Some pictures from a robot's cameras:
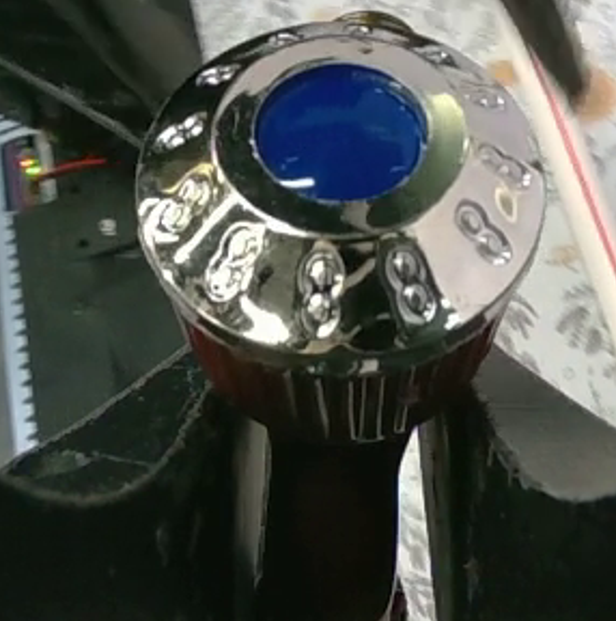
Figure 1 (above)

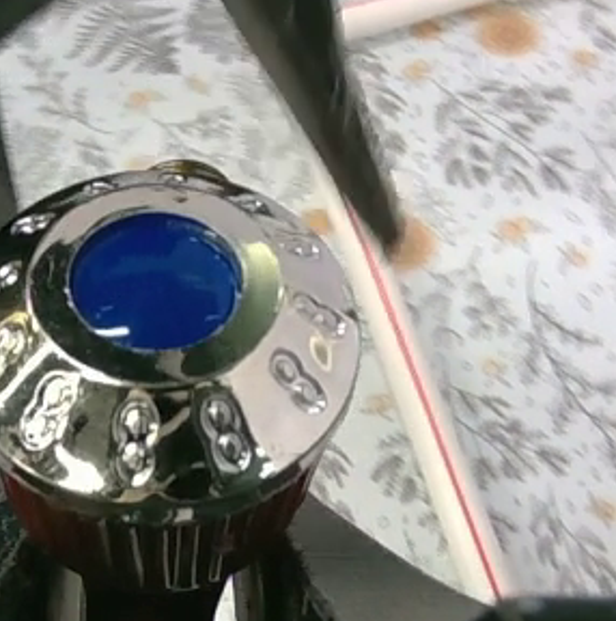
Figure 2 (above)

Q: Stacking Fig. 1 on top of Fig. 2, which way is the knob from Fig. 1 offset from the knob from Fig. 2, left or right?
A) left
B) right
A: B
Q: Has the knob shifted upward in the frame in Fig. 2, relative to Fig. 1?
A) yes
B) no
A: B
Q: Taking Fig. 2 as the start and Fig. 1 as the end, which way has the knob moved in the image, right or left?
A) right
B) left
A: A
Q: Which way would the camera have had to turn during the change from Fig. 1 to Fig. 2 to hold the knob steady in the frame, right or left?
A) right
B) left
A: B
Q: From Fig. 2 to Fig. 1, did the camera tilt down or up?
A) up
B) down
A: B
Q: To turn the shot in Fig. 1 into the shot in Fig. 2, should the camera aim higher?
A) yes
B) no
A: A
